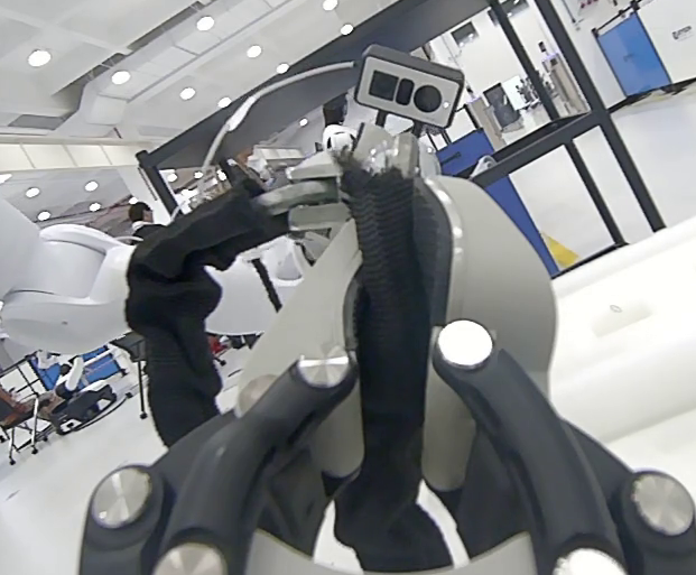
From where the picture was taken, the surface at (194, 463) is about 0.08m away.
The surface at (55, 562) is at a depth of 2.37m.
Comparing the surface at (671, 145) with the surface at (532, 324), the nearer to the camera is the surface at (532, 324).
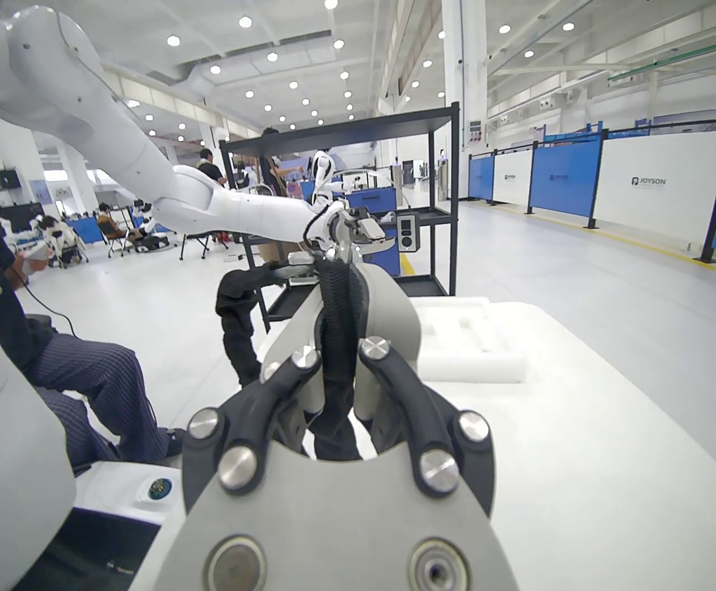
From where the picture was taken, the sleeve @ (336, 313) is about 0.11m away.
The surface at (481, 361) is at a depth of 0.38m.
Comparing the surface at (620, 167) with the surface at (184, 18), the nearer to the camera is the surface at (620, 167).
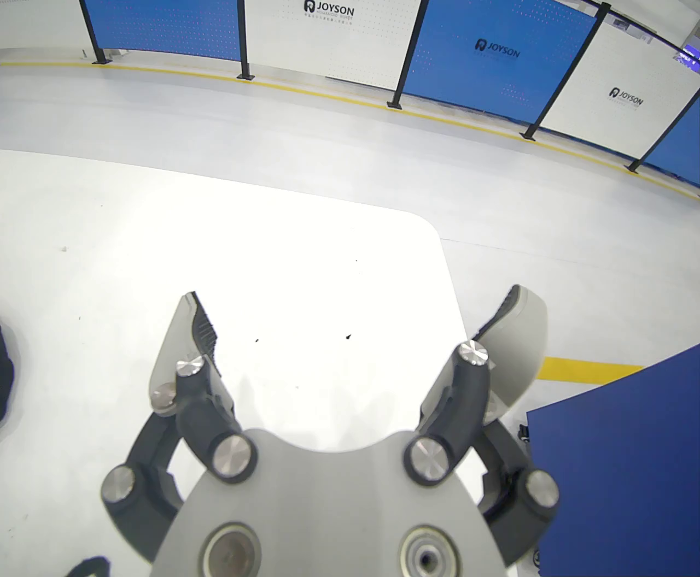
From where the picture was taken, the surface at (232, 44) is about 2.13m away.
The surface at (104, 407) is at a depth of 0.20m.
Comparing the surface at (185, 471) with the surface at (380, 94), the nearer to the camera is the surface at (185, 471).
